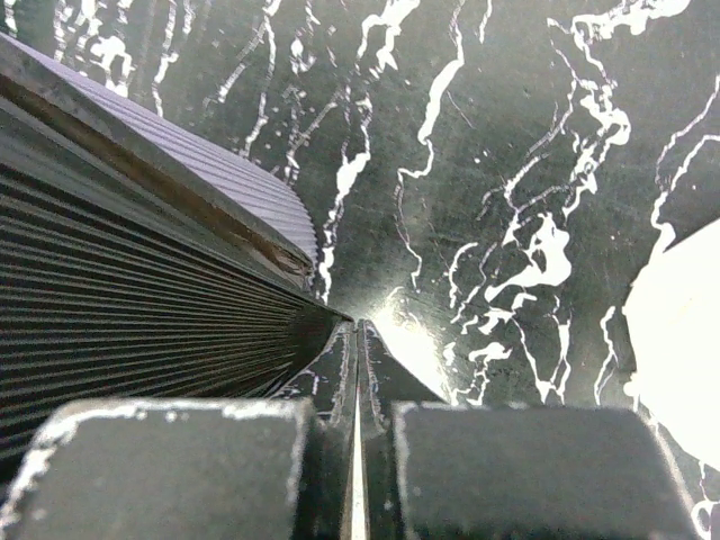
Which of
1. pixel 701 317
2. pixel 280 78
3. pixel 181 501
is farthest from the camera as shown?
pixel 280 78

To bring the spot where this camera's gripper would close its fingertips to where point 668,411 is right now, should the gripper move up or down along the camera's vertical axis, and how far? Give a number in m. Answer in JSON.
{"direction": "down", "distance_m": 0.055}

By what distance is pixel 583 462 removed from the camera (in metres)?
0.032

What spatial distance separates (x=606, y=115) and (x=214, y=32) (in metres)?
0.244

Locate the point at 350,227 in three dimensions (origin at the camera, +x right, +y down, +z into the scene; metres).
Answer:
(-0.009, -0.029, 0.273)

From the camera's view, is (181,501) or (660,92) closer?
(181,501)

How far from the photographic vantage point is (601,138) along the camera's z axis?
237mm

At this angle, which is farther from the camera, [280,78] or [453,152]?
[280,78]

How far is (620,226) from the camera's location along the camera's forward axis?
238mm

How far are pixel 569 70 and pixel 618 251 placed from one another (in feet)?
0.335

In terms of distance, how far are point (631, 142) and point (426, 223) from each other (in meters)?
0.117

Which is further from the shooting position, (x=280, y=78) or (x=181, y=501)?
(x=280, y=78)

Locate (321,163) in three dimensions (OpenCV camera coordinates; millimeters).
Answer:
(-27, -69, 273)

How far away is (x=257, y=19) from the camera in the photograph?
0.904 feet

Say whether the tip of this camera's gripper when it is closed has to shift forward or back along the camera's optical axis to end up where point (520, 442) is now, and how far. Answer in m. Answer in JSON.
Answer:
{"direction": "back", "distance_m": 0.117}

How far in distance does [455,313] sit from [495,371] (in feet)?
0.137

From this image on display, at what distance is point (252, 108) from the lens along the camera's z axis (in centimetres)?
28.1

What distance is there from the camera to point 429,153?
25.8 centimetres

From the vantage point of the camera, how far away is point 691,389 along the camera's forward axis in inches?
9.15

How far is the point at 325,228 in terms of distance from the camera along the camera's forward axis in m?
0.276

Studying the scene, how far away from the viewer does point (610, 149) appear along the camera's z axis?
0.774ft

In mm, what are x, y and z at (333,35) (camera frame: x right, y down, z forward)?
(-19, -145, 265)

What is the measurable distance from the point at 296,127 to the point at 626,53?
188mm

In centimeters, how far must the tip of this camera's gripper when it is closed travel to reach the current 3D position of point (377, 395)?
6.6

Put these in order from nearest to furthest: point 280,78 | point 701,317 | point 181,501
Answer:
point 181,501 → point 701,317 → point 280,78

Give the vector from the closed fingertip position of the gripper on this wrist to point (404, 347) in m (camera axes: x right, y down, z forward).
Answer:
(0.026, 0.025, 0.122)

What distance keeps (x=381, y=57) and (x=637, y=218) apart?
0.559 feet
